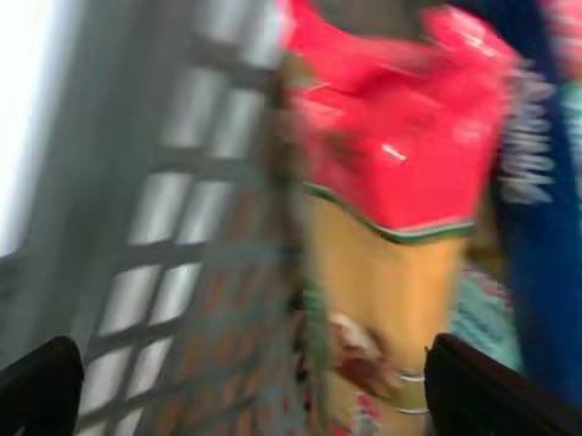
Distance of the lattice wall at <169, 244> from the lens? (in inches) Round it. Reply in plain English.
The estimated depth of the lattice wall at <169, 244> from the camera is 6 in.
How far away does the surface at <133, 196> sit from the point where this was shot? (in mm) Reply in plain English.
The depth of the surface at <133, 196> is 139 mm.
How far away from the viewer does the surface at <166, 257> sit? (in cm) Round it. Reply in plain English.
The camera sees the surface at <166, 257> at a depth of 16 cm.
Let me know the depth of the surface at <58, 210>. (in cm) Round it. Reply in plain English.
Relative to the camera, the surface at <58, 210> sits at a depth of 12 cm.
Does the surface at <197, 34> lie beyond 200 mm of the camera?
no
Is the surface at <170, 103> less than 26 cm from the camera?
yes
